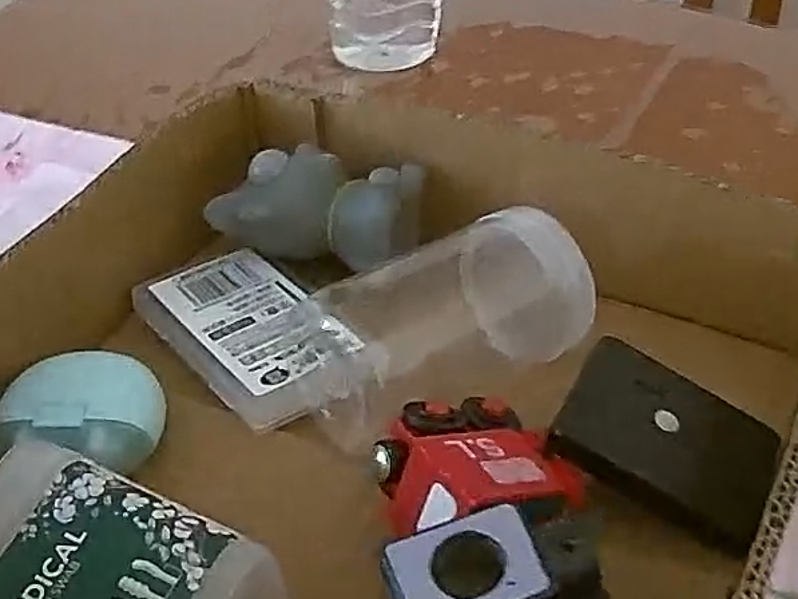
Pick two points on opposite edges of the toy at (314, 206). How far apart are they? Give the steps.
Physical span ≈ 4.0 cm
Endpoints: (307, 259), (322, 151)
Span in the image = √((322 − 307)² + (259 − 151)²) = 109 px
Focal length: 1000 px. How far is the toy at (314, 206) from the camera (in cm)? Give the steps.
Depth = focal length × physical span ÷ span in the image = 1000 × 4.0 ÷ 109 = 36.7 cm
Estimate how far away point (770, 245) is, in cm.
33.6
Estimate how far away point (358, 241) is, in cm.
34.5
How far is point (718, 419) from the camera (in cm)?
30.6
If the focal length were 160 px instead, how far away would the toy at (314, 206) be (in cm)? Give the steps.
Depth = focal length × physical span ÷ span in the image = 160 × 4.0 ÷ 109 = 5.9 cm
